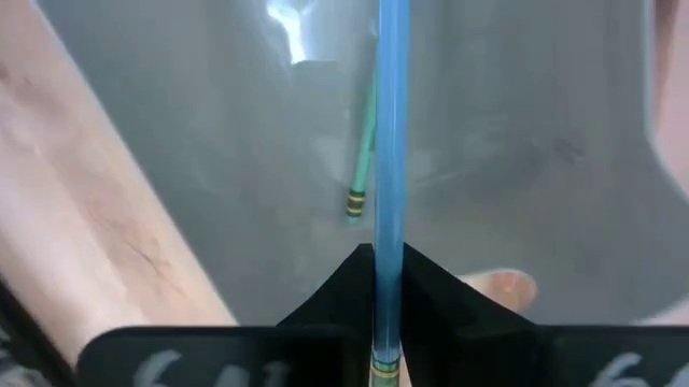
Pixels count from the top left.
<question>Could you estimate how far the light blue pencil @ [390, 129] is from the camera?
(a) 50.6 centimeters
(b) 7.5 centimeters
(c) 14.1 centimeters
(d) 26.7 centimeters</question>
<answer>(b) 7.5 centimeters</answer>
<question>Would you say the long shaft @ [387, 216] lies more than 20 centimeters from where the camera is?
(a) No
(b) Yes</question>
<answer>(a) No</answer>
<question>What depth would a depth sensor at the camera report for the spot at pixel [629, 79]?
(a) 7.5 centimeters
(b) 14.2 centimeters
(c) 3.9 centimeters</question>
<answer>(b) 14.2 centimeters</answer>
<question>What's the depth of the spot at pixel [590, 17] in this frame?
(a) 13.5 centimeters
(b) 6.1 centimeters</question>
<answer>(a) 13.5 centimeters</answer>
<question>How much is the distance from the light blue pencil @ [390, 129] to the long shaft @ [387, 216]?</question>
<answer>1.9 centimeters.</answer>
